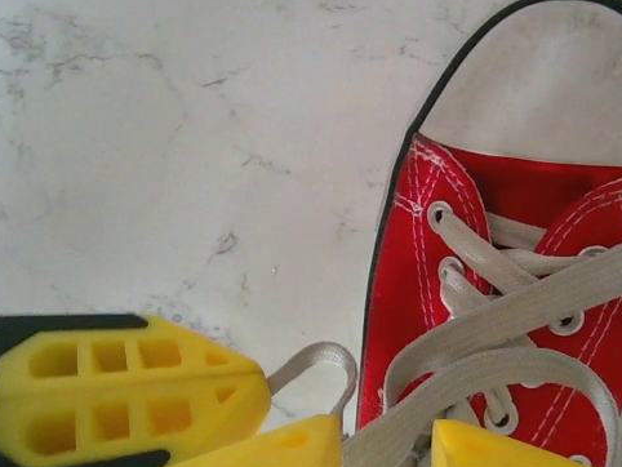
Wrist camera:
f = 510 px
Prompt: So is the shoe at (x=527, y=192) left of the fingers, or right of them?
Response: right

Prompt: How far ahead of the fingertips is the shoe at (x=527, y=192), measured along the gripper's pointing direction?
Response: about 2.4 inches

Prompt: The shoe at (x=527, y=192) relative to the end effector axis, up/down, as seen from the wrist camera?
Response: up 1.1 inches

